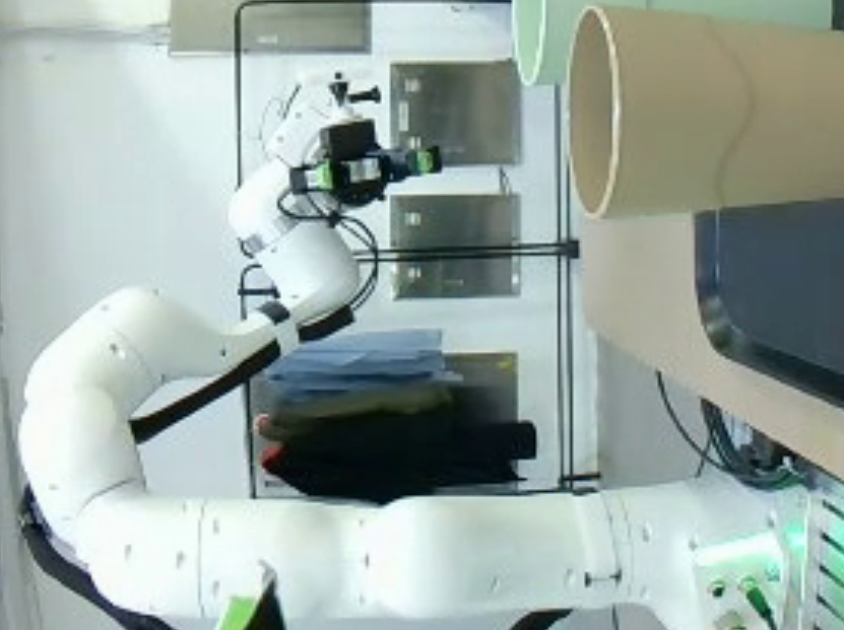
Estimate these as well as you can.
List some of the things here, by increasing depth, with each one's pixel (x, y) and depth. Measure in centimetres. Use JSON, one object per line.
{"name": "dark hanging clothes", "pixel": [376, 458], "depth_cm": 439.7}
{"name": "folded blue cloth", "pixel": [394, 357], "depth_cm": 442.3}
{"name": "metal wall box", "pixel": [415, 220], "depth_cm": 447.0}
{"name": "metal wall box", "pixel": [489, 381], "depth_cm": 452.2}
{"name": "metal wall box", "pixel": [470, 111], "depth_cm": 453.0}

